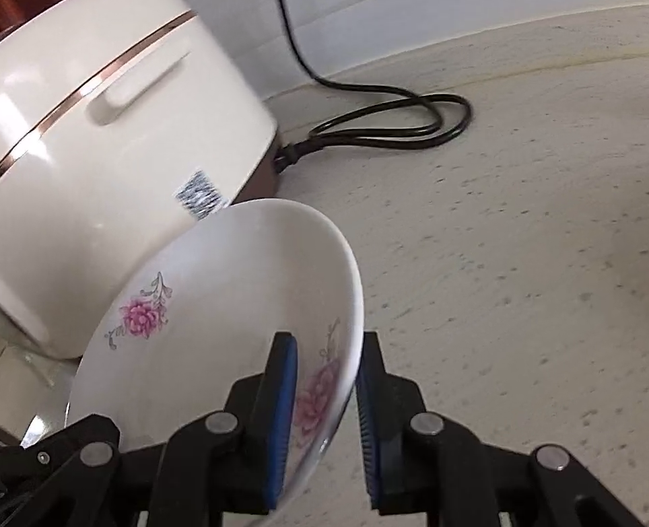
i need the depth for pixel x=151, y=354 Close to 17.6cm.
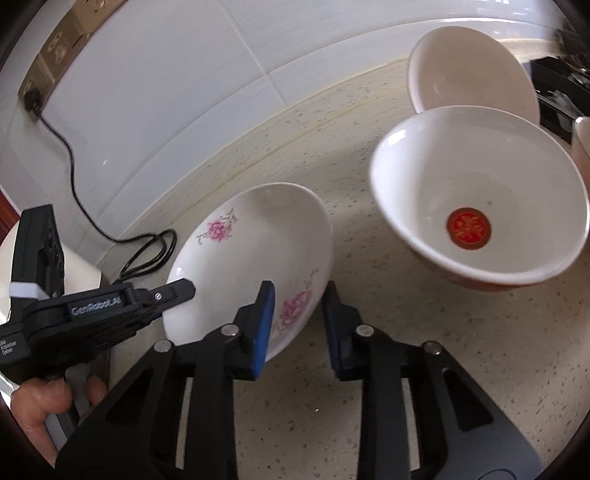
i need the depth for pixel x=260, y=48 Close to 20.2cm.
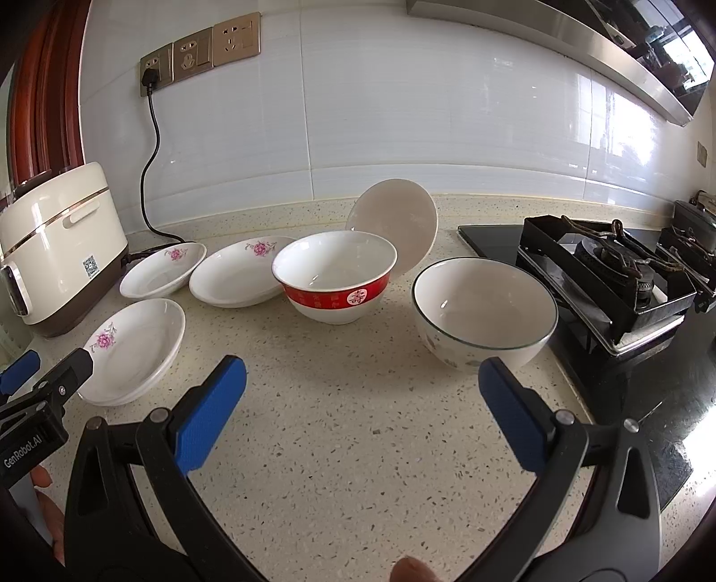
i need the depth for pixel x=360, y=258 Close to 26.6cm.
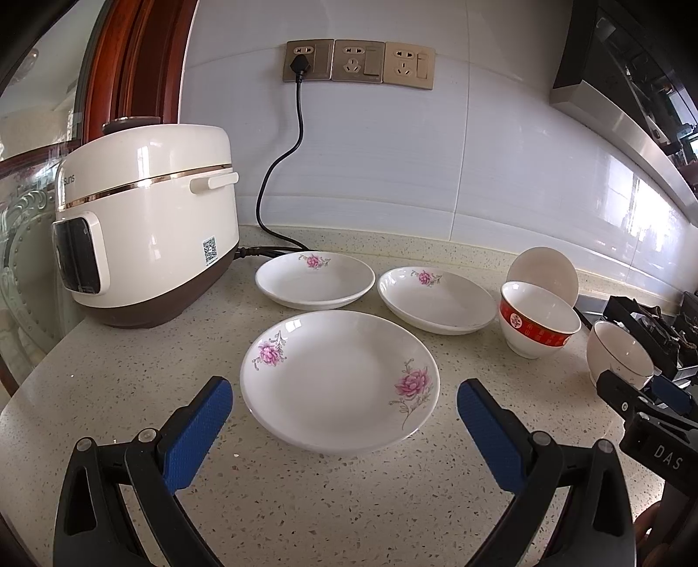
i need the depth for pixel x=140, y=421 Close to 14.8cm.
